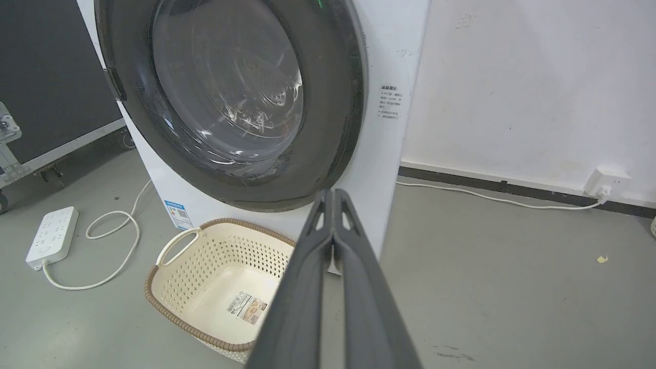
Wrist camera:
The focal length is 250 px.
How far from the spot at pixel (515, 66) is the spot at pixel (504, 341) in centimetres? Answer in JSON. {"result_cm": 72.3}
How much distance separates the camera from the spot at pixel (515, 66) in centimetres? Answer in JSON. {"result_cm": 70.6}
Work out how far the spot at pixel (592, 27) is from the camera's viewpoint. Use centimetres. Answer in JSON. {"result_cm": 60.1}
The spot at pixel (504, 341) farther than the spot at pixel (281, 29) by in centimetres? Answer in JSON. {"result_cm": 15.9}
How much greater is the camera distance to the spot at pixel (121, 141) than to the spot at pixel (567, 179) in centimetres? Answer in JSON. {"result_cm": 36.9}
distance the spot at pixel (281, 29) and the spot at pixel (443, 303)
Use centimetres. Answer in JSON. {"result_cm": 66.5}
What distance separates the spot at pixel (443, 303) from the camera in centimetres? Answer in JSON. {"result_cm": 59.9}
